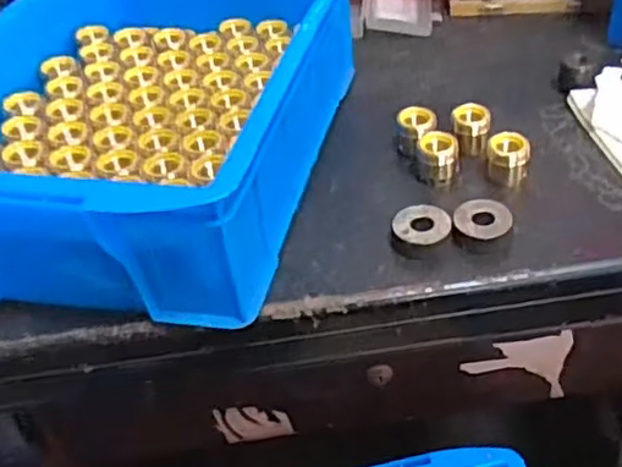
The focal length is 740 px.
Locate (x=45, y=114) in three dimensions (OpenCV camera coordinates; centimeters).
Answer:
(-18.5, -8.5, 55.8)

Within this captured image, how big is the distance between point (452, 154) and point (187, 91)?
0.664ft

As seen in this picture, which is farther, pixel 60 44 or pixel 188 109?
pixel 60 44

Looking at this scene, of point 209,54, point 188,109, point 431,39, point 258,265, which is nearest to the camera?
point 258,265

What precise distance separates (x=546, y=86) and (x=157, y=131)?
13.19 inches

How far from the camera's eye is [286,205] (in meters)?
0.533

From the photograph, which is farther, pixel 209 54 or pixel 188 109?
pixel 209 54

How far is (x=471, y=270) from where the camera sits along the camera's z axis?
484 mm

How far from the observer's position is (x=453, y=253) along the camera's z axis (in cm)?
49.3

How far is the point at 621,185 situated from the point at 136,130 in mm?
351

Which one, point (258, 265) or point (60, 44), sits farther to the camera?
point (60, 44)

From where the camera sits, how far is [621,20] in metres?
0.645

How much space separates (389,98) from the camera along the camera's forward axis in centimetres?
65.0

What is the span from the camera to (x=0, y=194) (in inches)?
16.50

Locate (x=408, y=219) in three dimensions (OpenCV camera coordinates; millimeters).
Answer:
(68, -10, 510)

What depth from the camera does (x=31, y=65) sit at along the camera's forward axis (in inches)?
23.81

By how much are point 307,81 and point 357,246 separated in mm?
129

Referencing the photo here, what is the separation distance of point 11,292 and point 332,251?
0.670 feet

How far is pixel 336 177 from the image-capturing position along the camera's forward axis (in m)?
0.580

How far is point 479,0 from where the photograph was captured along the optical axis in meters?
0.749

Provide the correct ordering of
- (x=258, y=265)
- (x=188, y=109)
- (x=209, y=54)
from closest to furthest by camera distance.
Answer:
(x=258, y=265) < (x=188, y=109) < (x=209, y=54)

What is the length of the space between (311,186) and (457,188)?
11.2 centimetres

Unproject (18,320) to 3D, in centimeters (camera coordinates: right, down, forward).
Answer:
(-18.2, 5.5, 49.9)
